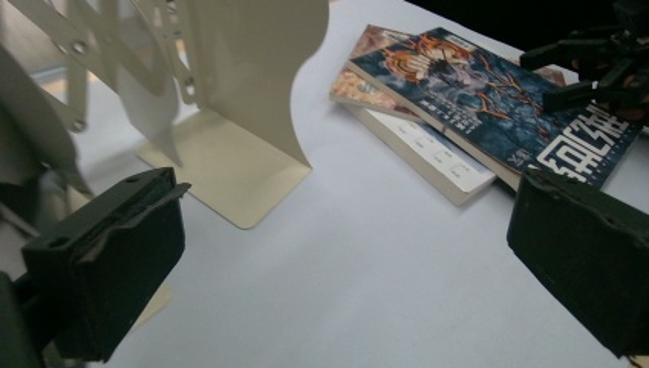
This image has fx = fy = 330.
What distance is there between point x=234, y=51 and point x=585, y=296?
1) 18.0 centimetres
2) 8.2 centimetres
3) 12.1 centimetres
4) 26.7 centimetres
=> 4)
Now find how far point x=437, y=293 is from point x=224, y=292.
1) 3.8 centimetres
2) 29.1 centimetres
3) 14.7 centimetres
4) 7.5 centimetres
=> 3)
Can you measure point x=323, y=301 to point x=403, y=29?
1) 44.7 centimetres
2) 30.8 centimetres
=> 1)
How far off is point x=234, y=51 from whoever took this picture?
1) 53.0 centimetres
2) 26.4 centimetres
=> 2)
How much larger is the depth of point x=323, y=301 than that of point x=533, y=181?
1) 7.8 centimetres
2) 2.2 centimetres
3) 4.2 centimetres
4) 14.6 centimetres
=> 4)
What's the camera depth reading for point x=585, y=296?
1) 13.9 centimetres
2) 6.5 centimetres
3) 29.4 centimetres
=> 2)
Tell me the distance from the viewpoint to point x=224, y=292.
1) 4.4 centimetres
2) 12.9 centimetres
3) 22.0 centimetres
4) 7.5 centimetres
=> 3)
